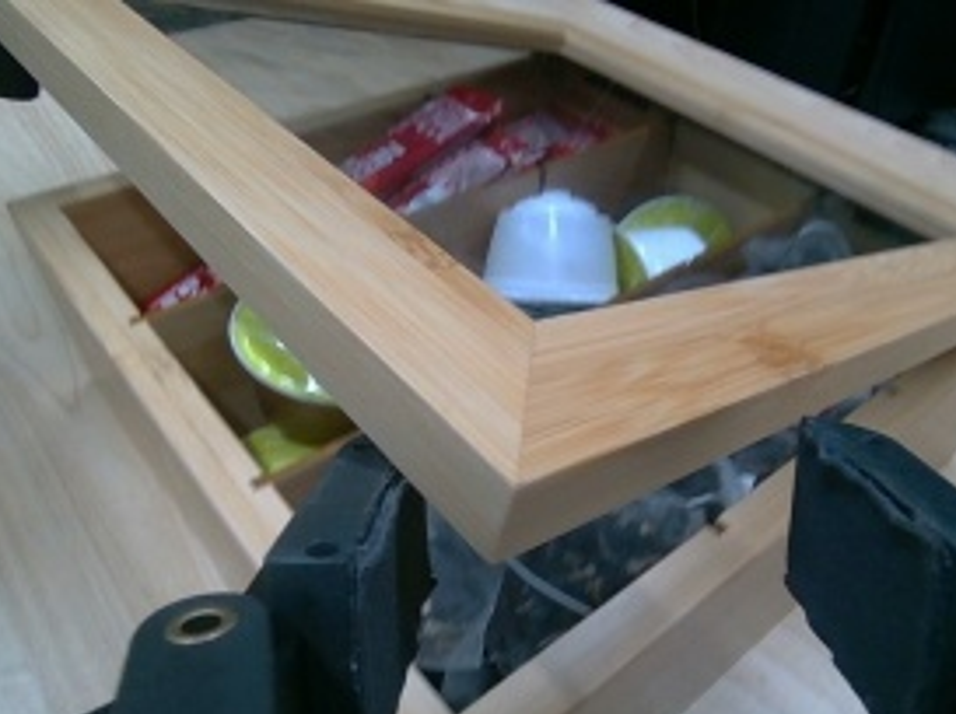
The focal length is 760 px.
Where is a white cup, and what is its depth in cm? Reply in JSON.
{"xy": [548, 264], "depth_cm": 23.9}
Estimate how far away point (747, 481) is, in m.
0.20
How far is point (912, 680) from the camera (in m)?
0.07
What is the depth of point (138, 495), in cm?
24.8
